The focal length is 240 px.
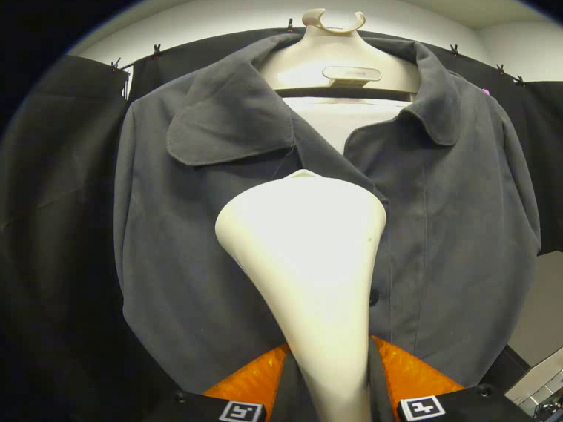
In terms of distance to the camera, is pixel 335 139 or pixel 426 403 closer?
pixel 426 403

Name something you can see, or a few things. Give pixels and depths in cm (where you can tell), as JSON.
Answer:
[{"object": "jacket", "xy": [444, 248], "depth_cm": 17.8}, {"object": "garment steamer", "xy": [307, 278], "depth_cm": 10.6}, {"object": "hanger", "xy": [337, 59]}, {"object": "cabinet", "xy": [560, 314]}]

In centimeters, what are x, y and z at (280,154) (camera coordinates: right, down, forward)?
(-0.2, -4.6, 17.0)

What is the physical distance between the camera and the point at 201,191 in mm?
178

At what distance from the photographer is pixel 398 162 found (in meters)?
0.176

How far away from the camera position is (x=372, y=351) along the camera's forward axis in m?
0.101

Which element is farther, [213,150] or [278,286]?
[213,150]

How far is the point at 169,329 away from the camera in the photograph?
0.178m

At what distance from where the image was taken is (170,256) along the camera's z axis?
0.181 metres

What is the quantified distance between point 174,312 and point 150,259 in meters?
0.056

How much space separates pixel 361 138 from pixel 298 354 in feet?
0.563

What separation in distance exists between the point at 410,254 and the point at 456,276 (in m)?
0.065

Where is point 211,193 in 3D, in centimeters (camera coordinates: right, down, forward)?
(-5.2, -1.5, 17.4)

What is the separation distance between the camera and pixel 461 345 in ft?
0.578

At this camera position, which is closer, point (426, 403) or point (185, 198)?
point (426, 403)

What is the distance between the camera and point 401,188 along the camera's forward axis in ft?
0.581

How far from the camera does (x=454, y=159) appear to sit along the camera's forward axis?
0.177 metres

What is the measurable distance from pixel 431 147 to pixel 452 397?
0.207 m
